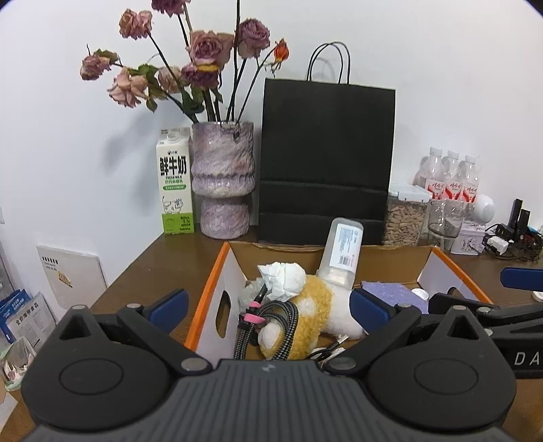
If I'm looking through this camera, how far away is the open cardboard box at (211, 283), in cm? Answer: 25.9
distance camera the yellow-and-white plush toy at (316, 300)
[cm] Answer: 24.1
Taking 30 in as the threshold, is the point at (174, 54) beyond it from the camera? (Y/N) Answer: N
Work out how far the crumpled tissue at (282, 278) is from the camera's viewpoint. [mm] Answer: 229
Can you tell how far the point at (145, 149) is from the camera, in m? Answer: 0.587
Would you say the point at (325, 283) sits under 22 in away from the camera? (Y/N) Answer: Y
